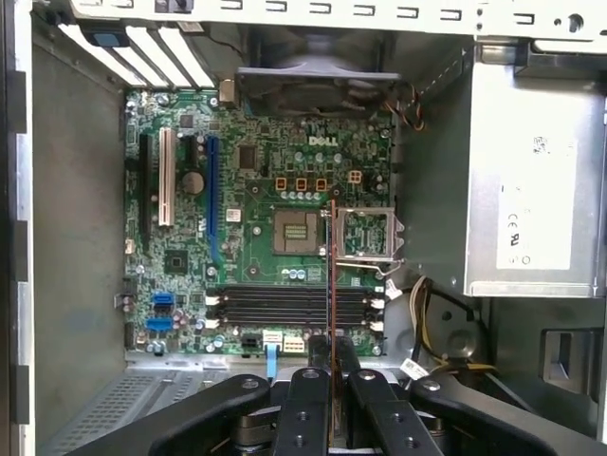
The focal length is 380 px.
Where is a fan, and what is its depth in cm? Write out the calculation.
Position in the image: (323, 73)
Opposite edges: (238, 70), (398, 75)
Span in the image = sqrt((398 - 238)^2 + (75 - 70)^2) = 160 px
Physical span ≈ 8.7 cm
Depth = focal length * physical span / span in the image = 380 * 8.7 / 160 = 20.7 cm
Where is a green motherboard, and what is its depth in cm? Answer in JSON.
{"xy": [251, 180], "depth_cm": 34.6}
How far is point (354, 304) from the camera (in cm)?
34.9
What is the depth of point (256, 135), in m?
0.34
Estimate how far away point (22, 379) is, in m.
0.20
